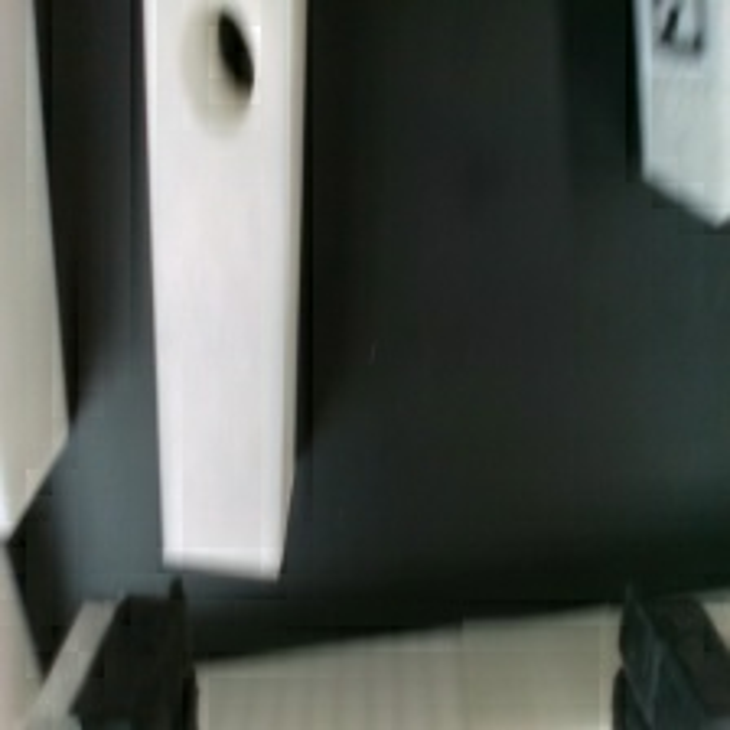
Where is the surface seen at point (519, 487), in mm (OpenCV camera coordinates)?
(49, 24, 169)

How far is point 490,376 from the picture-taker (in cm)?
16.1

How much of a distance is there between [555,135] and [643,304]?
0.042m

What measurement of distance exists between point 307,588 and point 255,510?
0.049 metres

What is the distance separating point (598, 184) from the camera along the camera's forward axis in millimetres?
147

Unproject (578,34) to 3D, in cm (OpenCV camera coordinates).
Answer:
(5.6, -4.9, 13.8)

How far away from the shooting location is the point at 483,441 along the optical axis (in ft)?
0.544

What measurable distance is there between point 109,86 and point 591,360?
14.6cm

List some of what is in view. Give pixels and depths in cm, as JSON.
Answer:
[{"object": "long white bar", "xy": [223, 327], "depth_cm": 12.4}]

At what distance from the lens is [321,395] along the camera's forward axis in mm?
161

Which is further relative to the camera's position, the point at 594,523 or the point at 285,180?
the point at 594,523

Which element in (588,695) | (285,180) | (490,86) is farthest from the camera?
(588,695)

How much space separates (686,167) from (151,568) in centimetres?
17.2

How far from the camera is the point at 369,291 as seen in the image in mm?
154

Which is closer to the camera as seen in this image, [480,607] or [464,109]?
[464,109]

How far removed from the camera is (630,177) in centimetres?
14.7

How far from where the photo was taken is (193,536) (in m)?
0.136

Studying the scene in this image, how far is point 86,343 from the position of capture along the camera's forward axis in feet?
0.514
